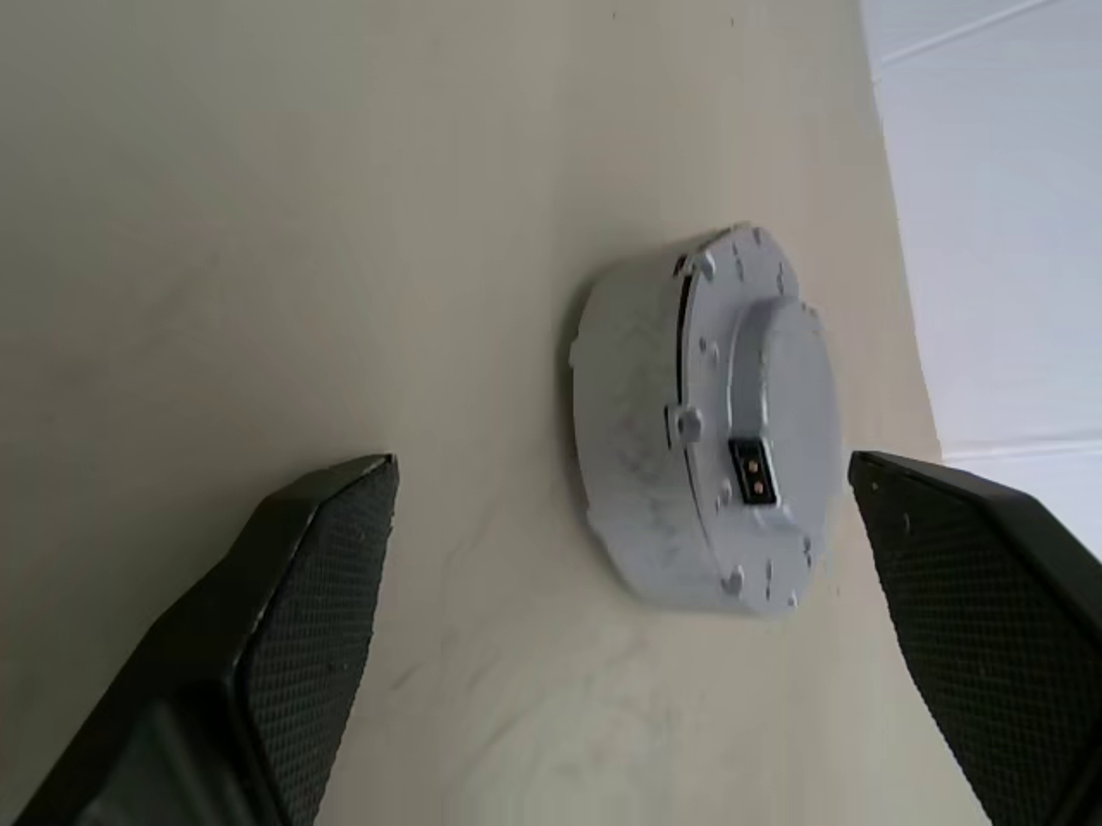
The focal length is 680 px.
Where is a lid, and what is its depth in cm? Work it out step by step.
Pixel: (765, 437)
Edge pixels: (684, 241), (728, 611)
Span in pixels = sqrt((728 - 684)^2 + (611 - 241)^2) = 373 px
Physical span: about 7.8 cm
Depth = focal length * physical span / span in pixels = 680 * 7.8 / 373 = 14.2 cm
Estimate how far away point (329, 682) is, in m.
0.074
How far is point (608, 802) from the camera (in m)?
0.143
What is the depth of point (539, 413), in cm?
14.1
